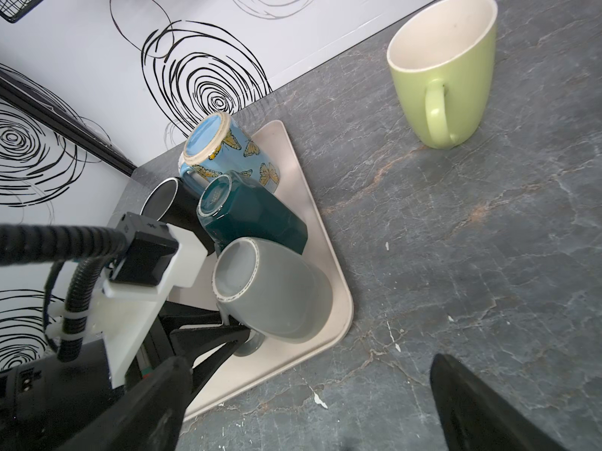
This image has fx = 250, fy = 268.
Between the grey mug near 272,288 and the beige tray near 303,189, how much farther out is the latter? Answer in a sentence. The beige tray near 303,189 is farther from the camera than the grey mug near 272,288 by 152 mm.
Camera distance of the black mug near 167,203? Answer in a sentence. The black mug near 167,203 sits 345 mm from the camera.
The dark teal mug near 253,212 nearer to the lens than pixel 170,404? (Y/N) N
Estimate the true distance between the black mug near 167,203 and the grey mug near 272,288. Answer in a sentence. The segment joining the black mug near 167,203 and the grey mug near 272,288 has a length of 224 mm.
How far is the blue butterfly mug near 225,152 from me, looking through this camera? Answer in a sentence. The estimated depth of the blue butterfly mug near 225,152 from the camera is 321 mm.
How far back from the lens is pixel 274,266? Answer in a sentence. The range from the camera to pixel 274,266 is 207 mm.
